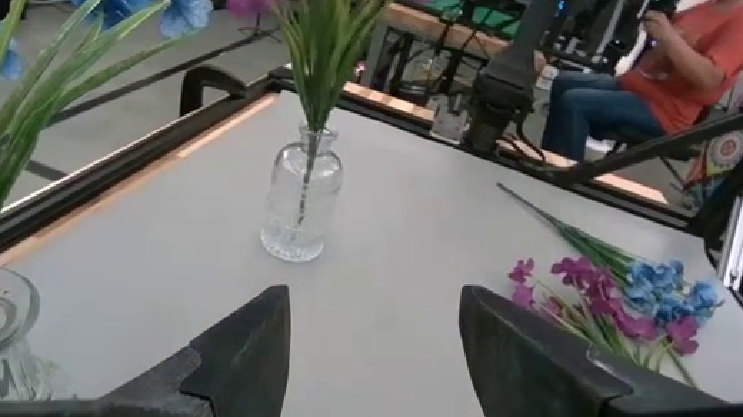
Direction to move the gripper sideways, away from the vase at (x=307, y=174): right.
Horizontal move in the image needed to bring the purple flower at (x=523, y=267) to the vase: left.
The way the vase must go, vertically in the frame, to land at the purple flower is down.
